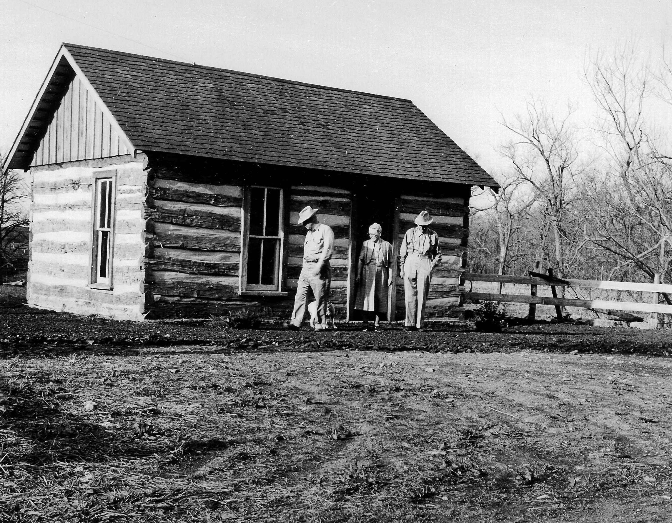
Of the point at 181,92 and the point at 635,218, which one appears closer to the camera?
the point at 181,92

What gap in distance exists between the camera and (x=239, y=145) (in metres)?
13.8

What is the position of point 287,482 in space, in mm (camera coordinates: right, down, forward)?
(-303, 1369, 4480)

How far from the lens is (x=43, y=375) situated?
674 centimetres

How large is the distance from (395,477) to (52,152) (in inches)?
528

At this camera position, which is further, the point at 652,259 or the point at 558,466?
the point at 652,259

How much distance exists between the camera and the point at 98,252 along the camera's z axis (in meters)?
14.3

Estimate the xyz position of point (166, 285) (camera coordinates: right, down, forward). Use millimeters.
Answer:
(-3022, 432, 12891)

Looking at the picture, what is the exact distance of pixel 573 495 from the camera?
4.59 metres

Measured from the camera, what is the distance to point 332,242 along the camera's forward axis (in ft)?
38.8

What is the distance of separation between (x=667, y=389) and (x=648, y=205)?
47.7 ft

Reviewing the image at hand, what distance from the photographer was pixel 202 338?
1043 centimetres

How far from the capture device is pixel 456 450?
17.6ft

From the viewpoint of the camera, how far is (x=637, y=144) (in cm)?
2172

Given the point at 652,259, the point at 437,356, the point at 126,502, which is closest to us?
the point at 126,502

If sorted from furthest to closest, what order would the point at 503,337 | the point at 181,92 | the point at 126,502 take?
the point at 181,92
the point at 503,337
the point at 126,502

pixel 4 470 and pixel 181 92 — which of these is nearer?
pixel 4 470

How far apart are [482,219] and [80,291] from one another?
2122 inches

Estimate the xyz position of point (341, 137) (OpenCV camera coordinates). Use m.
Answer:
(0.11, -2.71, 15.86)

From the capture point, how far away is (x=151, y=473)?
4441 millimetres

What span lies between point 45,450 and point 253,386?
8.39 feet

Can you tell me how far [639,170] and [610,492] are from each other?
19.1 meters

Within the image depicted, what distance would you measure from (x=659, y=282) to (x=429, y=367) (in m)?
11.2
